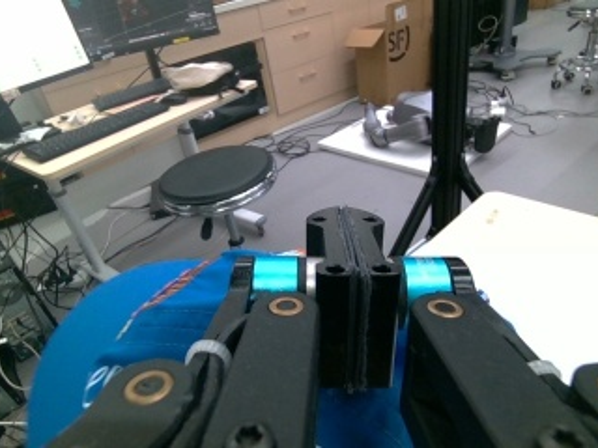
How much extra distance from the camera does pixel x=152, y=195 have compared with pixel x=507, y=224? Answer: 1.71 metres
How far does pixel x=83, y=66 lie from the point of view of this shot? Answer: 1.37 metres
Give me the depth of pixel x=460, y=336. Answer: 0.06 metres
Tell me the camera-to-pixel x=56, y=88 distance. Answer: 1.98 metres
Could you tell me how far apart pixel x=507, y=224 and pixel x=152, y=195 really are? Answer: 2.06 metres
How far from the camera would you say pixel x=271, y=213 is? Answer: 1.94 metres
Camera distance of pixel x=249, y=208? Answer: 2.02 metres
